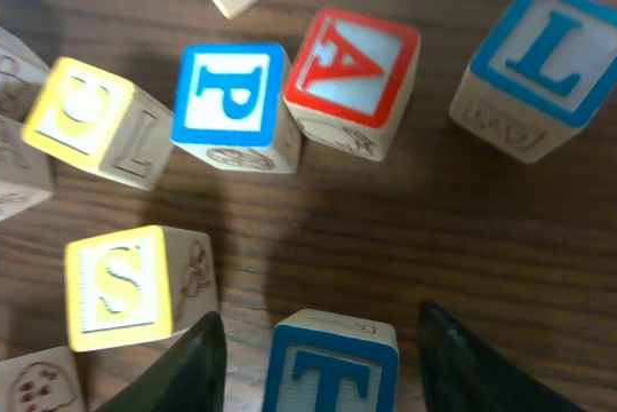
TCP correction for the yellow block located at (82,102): 7 cm to the left, 5 cm up
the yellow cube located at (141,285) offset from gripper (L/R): 5 cm to the left
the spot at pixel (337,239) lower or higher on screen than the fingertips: higher
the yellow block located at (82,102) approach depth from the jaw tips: 4 cm
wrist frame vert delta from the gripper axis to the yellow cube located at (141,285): 1 cm up
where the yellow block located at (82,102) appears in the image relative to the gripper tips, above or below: above
